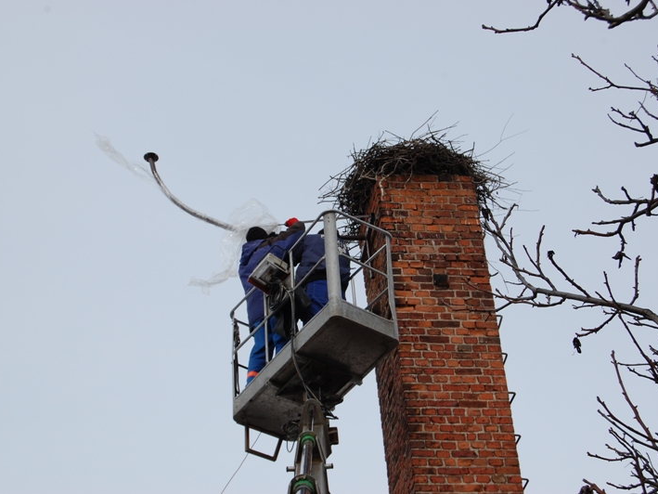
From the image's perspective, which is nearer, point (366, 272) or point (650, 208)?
point (650, 208)

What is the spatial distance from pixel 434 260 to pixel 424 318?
89cm

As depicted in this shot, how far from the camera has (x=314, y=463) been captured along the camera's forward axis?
14.3 meters

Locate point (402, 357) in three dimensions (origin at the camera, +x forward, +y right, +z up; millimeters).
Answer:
(16106, 600, -900)

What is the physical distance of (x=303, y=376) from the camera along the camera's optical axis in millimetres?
15844

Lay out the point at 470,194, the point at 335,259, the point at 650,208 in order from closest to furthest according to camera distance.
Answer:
the point at 650,208 → the point at 335,259 → the point at 470,194

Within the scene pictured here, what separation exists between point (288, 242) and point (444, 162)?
2.10m

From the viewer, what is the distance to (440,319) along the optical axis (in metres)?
16.6

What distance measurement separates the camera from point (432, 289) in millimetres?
16966

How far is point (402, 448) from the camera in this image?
15859 mm

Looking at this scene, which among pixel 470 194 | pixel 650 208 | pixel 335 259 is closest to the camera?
pixel 650 208

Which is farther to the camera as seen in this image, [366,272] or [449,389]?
[366,272]

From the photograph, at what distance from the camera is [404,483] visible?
1565 cm

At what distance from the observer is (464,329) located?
16.6 metres

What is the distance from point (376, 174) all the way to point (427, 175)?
48cm

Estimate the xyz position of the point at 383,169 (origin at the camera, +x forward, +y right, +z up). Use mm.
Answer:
(18466, 514, 727)

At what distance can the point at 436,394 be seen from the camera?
15.9 m

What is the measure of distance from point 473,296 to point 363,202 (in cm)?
254

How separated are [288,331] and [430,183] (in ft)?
10.0

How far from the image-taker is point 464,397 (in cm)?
1583

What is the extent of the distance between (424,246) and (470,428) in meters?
2.45

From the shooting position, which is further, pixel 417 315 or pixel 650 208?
pixel 417 315

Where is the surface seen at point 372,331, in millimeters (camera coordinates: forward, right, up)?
(15204, 337, -656)
